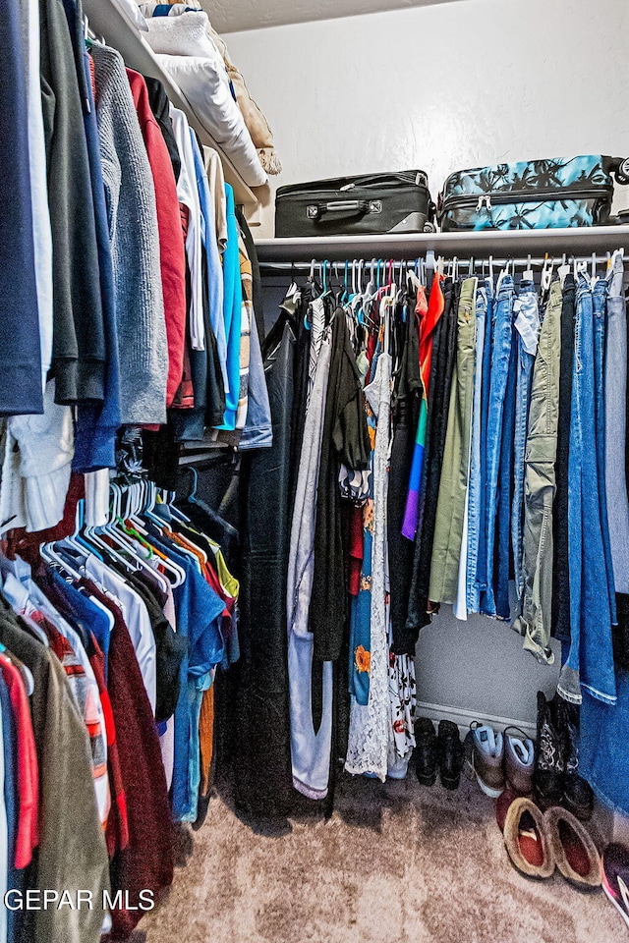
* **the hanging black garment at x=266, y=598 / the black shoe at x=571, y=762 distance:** 103 cm
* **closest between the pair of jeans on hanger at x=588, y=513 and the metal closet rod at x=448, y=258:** The pair of jeans on hanger
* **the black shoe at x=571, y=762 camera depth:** 163 cm
